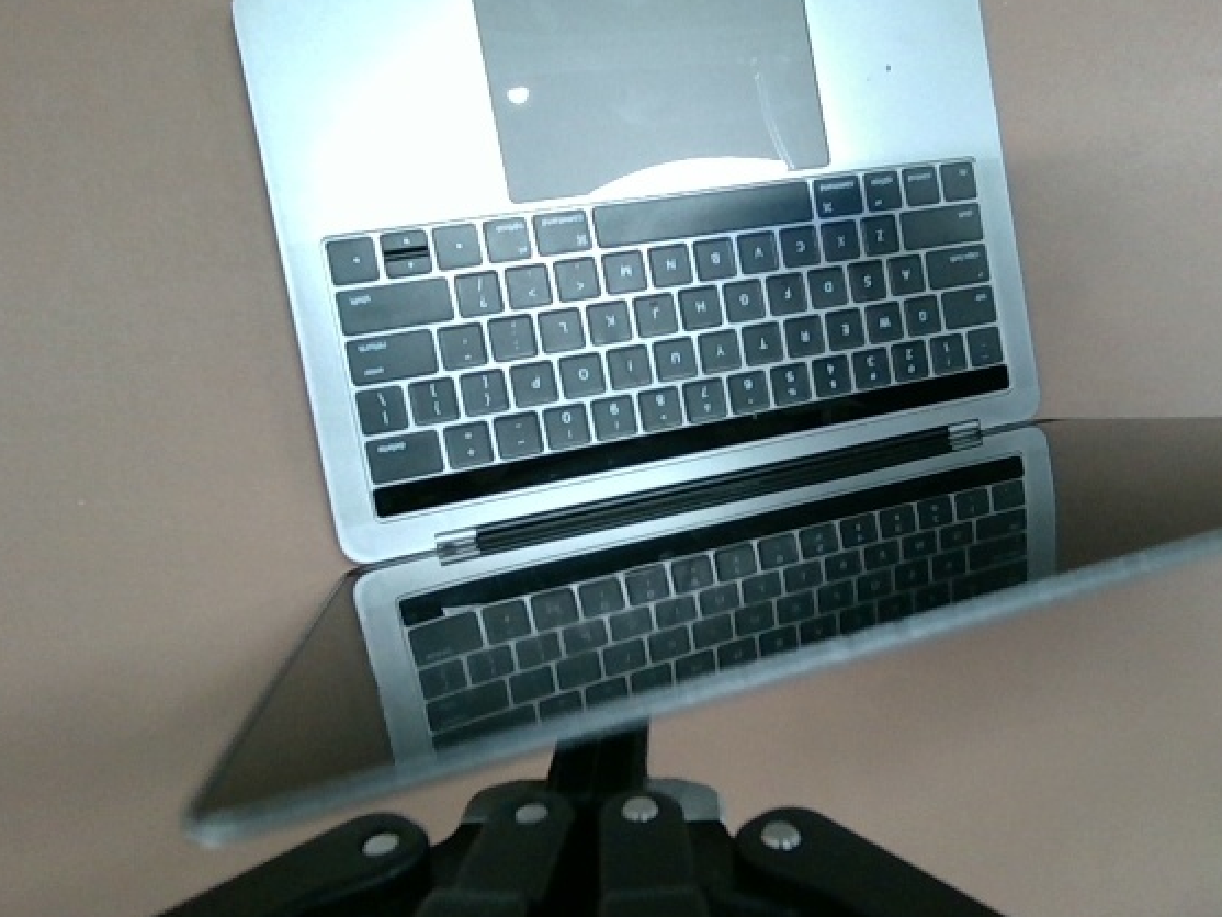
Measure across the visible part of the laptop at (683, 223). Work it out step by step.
Real size ≈ 30.2 cm
Edge pixels: (288, 289), (1004, 170)
Size in pixels = sqrt((1004 - 288)^2 + (289 - 170)^2) = 726 px
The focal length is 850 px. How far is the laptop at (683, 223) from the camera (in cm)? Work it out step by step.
Depth = focal length * real size / size in pixels = 850 * 30.2 / 726 = 35.4 cm
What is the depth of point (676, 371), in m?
0.339
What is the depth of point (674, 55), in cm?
33.7
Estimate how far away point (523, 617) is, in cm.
21.7
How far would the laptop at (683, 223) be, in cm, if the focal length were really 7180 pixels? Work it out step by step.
Depth = focal length * real size / size in pixels = 7180 * 30.2 / 726 = 298.7 cm
